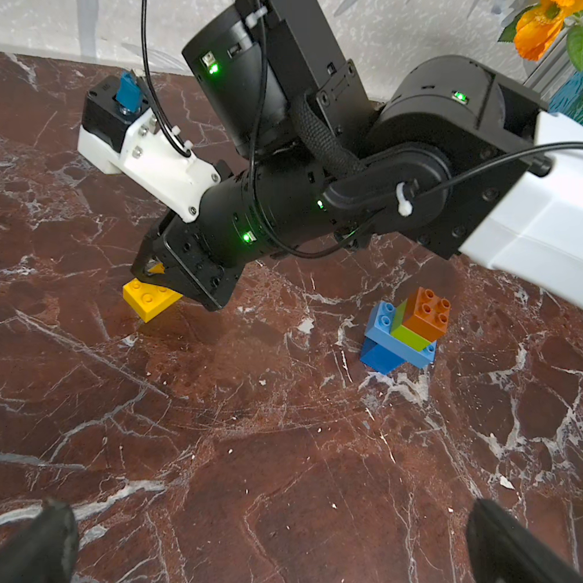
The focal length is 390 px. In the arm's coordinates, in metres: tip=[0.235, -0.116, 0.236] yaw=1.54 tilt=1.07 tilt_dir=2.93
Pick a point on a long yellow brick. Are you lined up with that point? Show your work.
Long yellow brick: at (149, 303)
Where the gripper would land, going straight down: (167, 551)
Offset right in the picture ≈ -0.042 m
Offset up in the picture ≈ 0.173 m
Picture right, in the arm's axes = (cos(yaw), sin(yaw)) = (cos(1.54), sin(1.54)) = (0.031, 1.000)
Picture up, in the arm's axes = (-sin(yaw), cos(yaw)) = (-1.000, 0.031)
Move = offset right * picture right + offset up * picture up = -0.042 * (0.031, 1.000) + 0.173 * (-1.000, 0.031) = (-0.174, -0.037) m
Target = tip + move = (0.235, -0.116) + (-0.174, -0.037) = (0.061, -0.153) m
Length of the move = sqrt((-0.174)^2 + (-0.037)^2) = 0.178 m
Lined up (within 0.02 m)? 0.178 >= 0.02, so no
